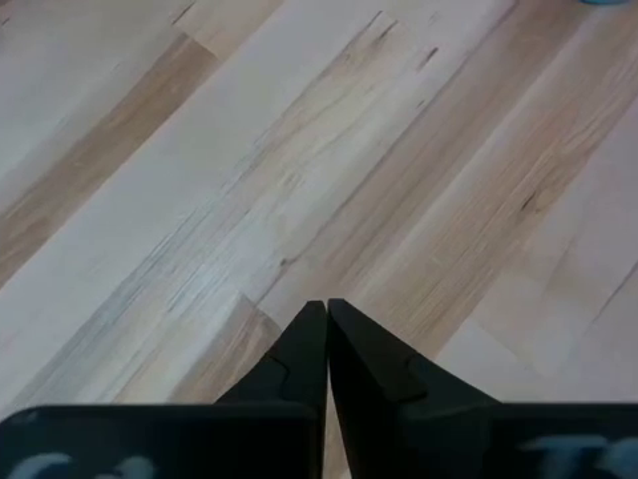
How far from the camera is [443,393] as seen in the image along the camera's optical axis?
0.204 feet

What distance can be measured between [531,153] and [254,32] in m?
0.16

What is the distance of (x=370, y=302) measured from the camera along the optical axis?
202 millimetres

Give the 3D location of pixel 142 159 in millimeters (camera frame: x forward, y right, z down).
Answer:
(215, -91, -41)

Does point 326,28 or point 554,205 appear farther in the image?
point 326,28

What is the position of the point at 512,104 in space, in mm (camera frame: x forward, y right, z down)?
(229, 99, -69)

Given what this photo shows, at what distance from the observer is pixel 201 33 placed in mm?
234

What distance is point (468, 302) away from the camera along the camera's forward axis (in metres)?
0.20

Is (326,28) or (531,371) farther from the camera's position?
(326,28)

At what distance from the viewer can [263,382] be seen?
0.06m

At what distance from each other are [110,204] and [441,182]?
165 mm

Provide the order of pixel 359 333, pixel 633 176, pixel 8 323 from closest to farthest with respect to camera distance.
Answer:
1. pixel 359 333
2. pixel 8 323
3. pixel 633 176

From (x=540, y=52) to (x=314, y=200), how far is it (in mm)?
145

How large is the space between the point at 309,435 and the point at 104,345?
0.19 metres

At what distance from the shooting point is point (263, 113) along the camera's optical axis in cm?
22.3

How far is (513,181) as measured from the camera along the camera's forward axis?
0.22 m

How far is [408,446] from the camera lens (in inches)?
2.21
